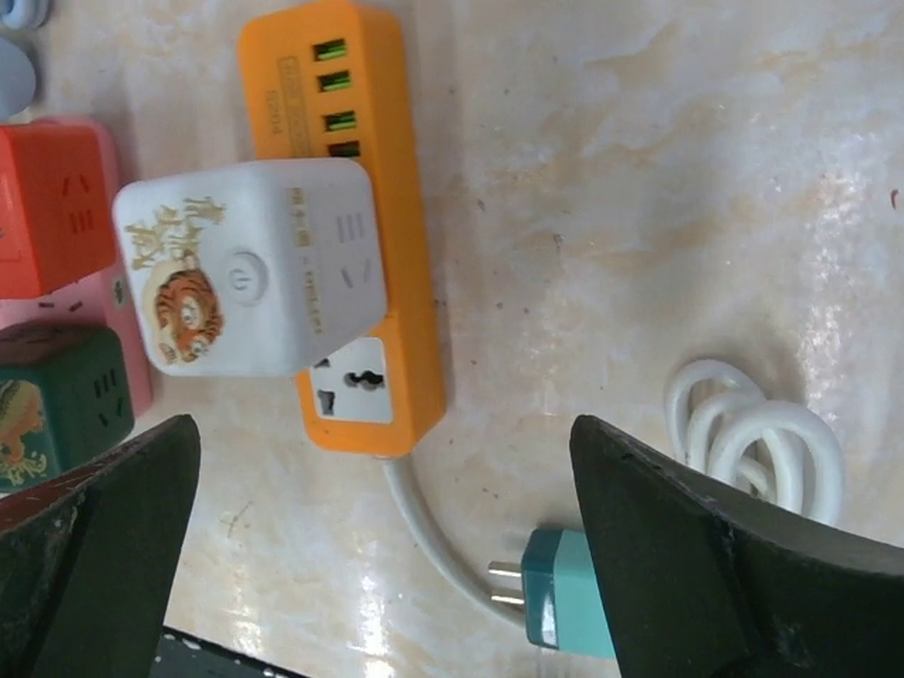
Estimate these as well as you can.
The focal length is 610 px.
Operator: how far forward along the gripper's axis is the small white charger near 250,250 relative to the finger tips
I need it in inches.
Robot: 1.5 inches
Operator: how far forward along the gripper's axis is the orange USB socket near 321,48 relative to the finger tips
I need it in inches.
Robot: 4.7 inches
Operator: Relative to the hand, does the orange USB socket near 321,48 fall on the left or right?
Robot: left
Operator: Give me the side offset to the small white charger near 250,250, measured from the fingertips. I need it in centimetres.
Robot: left 3.5 centimetres
